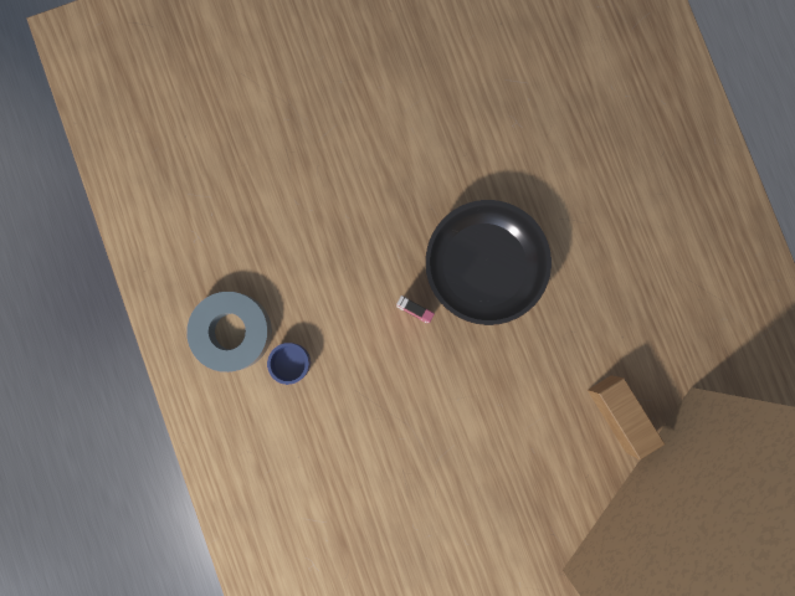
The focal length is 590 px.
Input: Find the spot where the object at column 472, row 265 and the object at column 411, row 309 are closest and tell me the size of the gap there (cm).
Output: around 1.2 centimetres
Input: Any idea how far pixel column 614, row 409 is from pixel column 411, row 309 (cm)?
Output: around 18.8 centimetres
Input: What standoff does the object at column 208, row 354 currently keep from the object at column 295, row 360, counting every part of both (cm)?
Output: around 0.7 centimetres
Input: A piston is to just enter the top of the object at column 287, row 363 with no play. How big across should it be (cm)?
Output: around 3.0 centimetres
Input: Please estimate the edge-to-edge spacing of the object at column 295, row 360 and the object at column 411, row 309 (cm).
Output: around 8.7 centimetres
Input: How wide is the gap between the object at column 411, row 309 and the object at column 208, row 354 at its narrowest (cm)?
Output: around 11.2 centimetres
